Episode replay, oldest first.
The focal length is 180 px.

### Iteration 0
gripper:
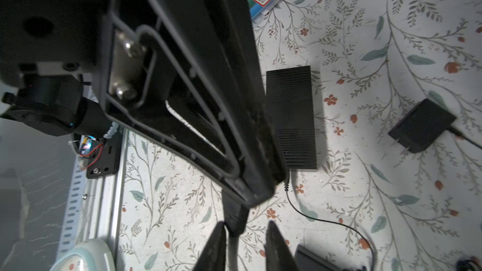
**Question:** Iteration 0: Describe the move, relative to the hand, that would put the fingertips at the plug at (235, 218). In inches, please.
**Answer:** 0.2 to the left, 0.6 up, 0.2 back


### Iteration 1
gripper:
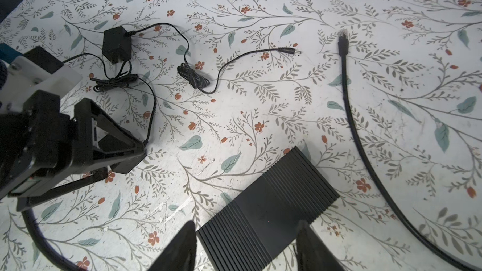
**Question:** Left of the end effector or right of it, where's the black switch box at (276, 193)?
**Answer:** right

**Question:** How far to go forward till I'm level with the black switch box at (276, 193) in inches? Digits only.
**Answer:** 3.1

